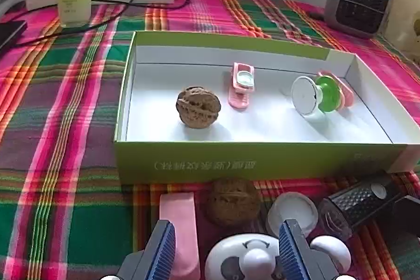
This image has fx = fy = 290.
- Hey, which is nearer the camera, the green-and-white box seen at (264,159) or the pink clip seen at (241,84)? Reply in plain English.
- Comparing how far the green-and-white box seen at (264,159) and the pink clip seen at (241,84) are from the camera, the nearer is the green-and-white box.
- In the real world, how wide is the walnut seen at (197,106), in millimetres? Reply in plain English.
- To fit around the walnut seen at (197,106), the fingers should spread 31 millimetres.
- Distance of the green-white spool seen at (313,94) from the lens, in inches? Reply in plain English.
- From the viewpoint of this photo, the green-white spool seen at (313,94) is 8.9 inches away.
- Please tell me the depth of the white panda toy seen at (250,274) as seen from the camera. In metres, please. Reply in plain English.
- Measured from the camera, the white panda toy seen at (250,274) is 0.124 metres away.
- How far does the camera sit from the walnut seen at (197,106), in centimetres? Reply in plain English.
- Looking through the camera, the walnut seen at (197,106) is about 19.5 centimetres away.
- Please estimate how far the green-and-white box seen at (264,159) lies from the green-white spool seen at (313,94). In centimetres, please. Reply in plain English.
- The segment joining the green-and-white box seen at (264,159) and the green-white spool seen at (313,94) has a length of 9.1 centimetres.
